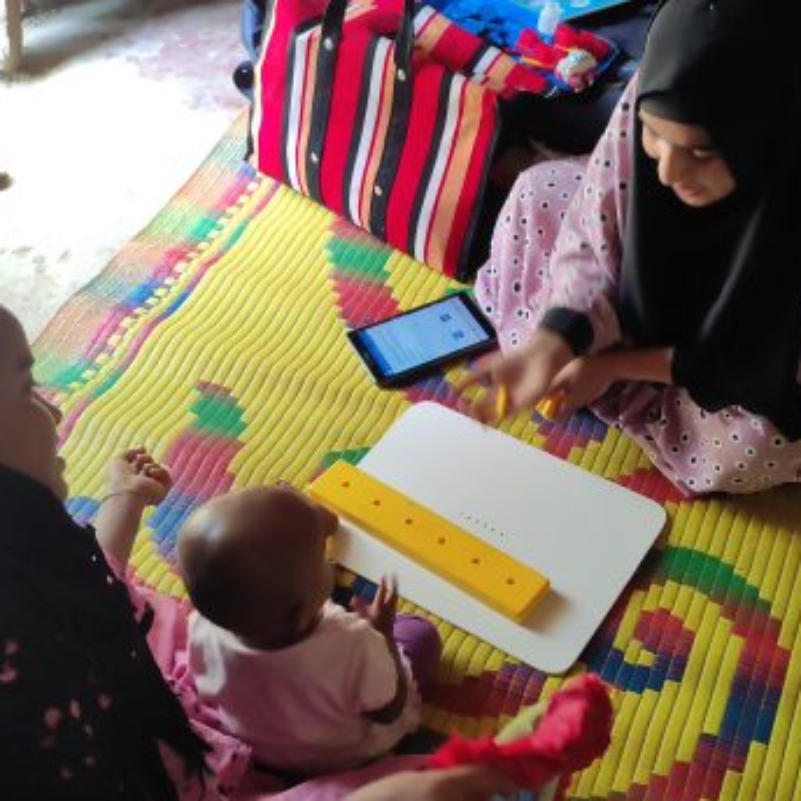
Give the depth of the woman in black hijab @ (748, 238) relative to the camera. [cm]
Roughly 169.6 cm
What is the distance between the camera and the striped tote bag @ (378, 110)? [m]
Roughly 2.180 m
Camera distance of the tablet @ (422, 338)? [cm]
Roughly 213.6 cm
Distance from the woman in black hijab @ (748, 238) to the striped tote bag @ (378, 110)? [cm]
Roughly 71.7 cm
